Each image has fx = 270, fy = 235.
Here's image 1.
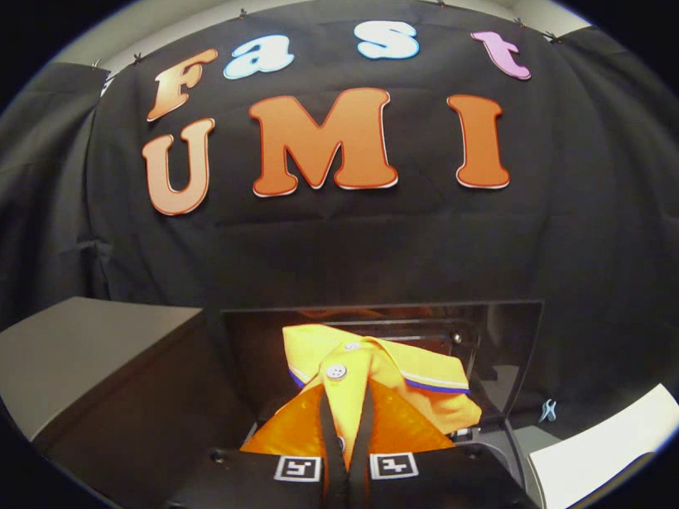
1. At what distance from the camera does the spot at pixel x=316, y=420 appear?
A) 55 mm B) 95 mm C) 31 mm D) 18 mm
B
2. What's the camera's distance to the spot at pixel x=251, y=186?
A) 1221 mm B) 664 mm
B
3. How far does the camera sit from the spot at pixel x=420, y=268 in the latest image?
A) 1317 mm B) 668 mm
B
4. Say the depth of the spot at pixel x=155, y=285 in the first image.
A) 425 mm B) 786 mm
B
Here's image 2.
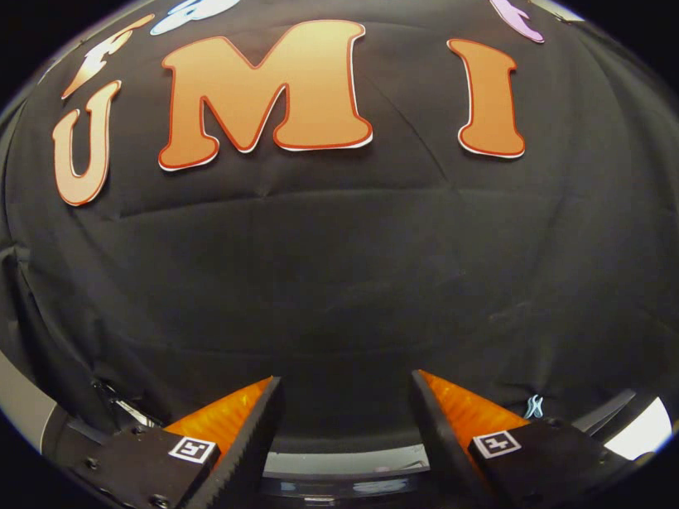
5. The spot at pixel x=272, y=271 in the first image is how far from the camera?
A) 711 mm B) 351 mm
A
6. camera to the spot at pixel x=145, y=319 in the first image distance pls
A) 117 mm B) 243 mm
B
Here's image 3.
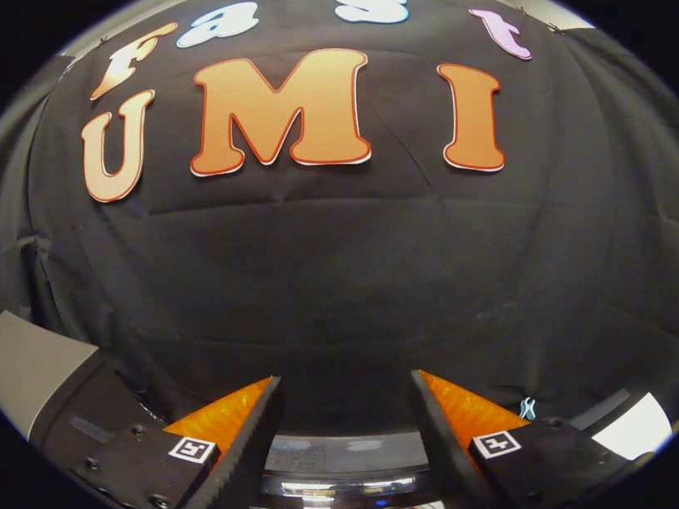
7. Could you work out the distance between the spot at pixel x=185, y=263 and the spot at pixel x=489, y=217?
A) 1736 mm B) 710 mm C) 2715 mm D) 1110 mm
B
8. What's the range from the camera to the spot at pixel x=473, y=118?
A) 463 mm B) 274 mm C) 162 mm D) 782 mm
A
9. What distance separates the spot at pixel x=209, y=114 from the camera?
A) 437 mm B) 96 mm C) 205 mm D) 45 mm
A
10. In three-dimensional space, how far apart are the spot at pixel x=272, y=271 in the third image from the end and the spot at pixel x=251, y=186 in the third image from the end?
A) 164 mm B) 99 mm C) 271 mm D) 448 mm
C
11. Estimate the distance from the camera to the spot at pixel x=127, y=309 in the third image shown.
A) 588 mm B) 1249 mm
A
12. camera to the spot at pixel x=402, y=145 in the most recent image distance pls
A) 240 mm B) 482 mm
B
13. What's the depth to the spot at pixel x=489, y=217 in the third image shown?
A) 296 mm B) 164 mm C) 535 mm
C
